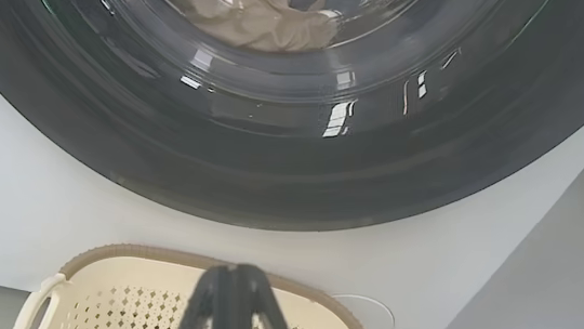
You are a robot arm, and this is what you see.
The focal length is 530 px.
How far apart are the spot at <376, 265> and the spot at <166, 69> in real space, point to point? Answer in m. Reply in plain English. Looks like 0.276m.
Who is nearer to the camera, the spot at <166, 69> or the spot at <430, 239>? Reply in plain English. Going with the spot at <166, 69>.
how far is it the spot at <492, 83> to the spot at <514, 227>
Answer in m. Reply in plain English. They're about 0.176m apart.
